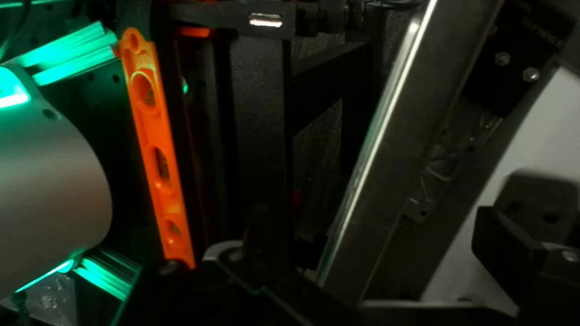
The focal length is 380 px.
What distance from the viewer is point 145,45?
23.7 centimetres

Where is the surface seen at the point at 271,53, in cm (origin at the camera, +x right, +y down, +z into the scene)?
(-1.2, -7.3, 25.4)

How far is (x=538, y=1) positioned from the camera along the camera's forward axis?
0.15 metres

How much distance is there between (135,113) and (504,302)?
0.26 metres

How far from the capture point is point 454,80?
0.11 meters

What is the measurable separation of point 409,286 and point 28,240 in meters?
0.25

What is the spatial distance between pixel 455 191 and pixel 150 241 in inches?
10.73

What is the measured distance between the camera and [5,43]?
0.26 metres

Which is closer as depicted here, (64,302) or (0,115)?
(0,115)

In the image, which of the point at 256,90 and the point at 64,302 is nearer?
the point at 256,90

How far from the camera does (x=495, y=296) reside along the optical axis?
8.09 inches

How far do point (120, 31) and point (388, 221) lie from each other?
0.21m

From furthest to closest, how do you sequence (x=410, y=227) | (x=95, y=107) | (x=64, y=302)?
(x=64, y=302) > (x=95, y=107) > (x=410, y=227)

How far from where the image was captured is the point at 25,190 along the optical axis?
10.07 inches

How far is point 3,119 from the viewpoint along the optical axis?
0.26 m

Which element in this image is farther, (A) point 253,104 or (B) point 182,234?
(B) point 182,234

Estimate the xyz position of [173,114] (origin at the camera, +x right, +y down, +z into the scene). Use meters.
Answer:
(-0.078, -0.033, 0.256)

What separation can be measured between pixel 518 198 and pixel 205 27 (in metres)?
0.20

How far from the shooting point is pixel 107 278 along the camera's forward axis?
35.5 centimetres

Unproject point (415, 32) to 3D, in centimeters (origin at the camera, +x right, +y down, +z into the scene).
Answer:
(3.7, -3.8, 11.1)

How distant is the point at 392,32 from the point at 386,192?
0.86 m

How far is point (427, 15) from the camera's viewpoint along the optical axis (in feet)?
0.35

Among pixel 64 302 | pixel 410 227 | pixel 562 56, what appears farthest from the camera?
pixel 64 302
